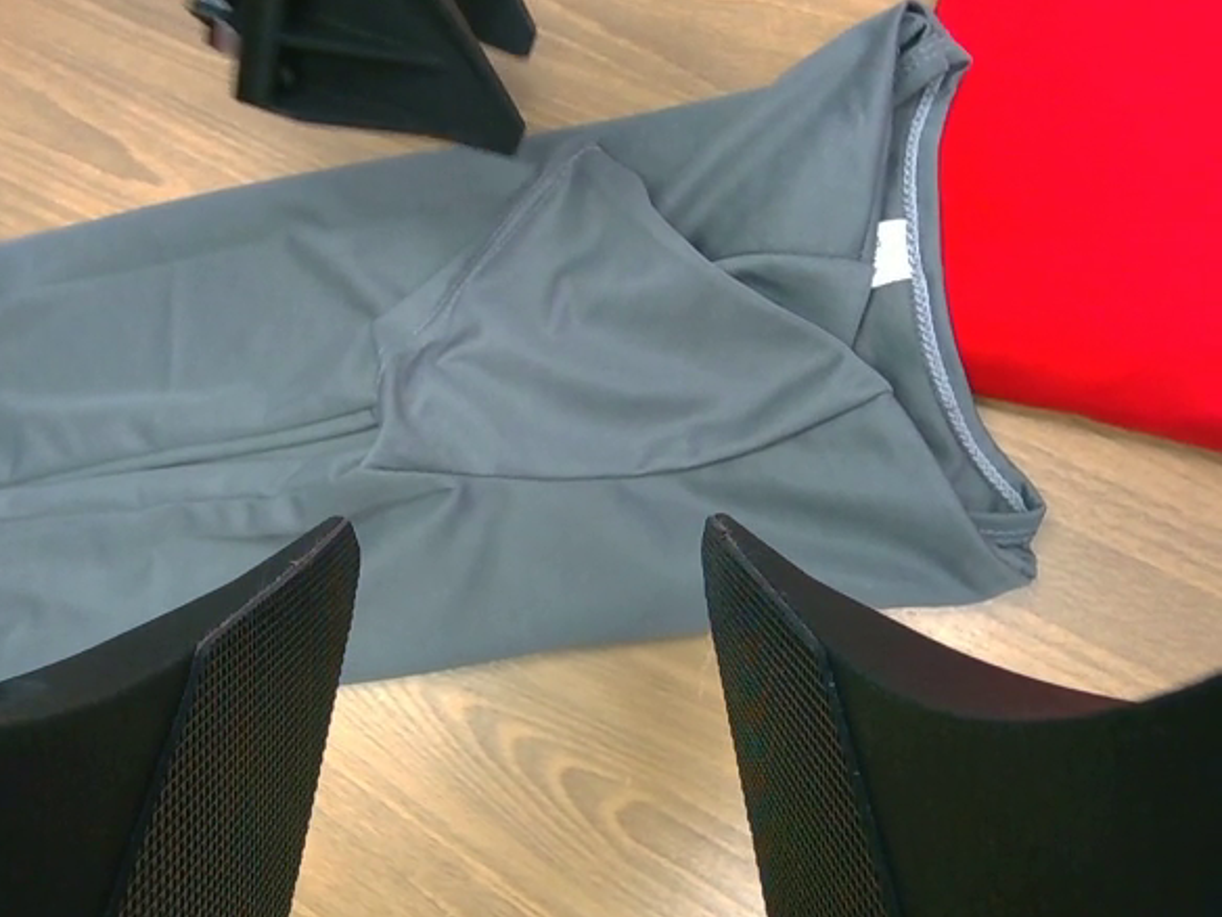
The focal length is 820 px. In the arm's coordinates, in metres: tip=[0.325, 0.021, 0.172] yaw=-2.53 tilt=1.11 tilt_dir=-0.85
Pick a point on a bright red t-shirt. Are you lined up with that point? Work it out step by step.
Bright red t-shirt: pixel (1080, 172)
Where the gripper would land if it went straight down: (631, 573)
Gap right in the picture ≈ 0.154 m
Gap up in the picture ≈ 0.123 m
Picture right, in the arm's axes = (cos(yaw), sin(yaw)) = (cos(-2.53), sin(-2.53)) = (-0.819, -0.574)
Picture up, in the arm's axes = (-sin(yaw), cos(yaw)) = (0.574, -0.819)
Move = gap right × picture right + gap up × picture up = 0.154 × (-0.819, -0.574) + 0.123 × (0.574, -0.819) = (-0.056, -0.189) m
Target = tip + move = (0.325, 0.021) + (-0.056, -0.189) = (0.269, -0.168) m
Length of the move = √((-0.056)² + (-0.189)²) = 0.197 m
Lined up (within 0.02 m)? 0.197 ≥ 0.02, so no
